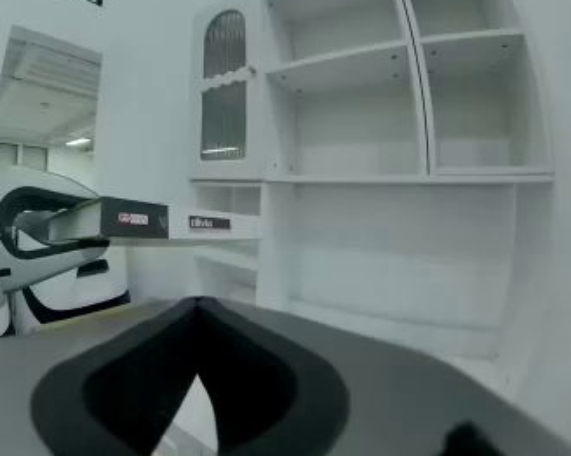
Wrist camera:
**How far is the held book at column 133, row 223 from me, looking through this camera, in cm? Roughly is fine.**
I'd estimate 18 cm.

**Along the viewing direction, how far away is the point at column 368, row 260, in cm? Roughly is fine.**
The camera is 90 cm from the point at column 368, row 260.

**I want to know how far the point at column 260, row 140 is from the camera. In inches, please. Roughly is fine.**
The depth is 28 in.

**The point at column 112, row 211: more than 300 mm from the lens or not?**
No

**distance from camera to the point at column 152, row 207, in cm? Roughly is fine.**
20 cm, roughly.

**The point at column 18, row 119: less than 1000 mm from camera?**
No

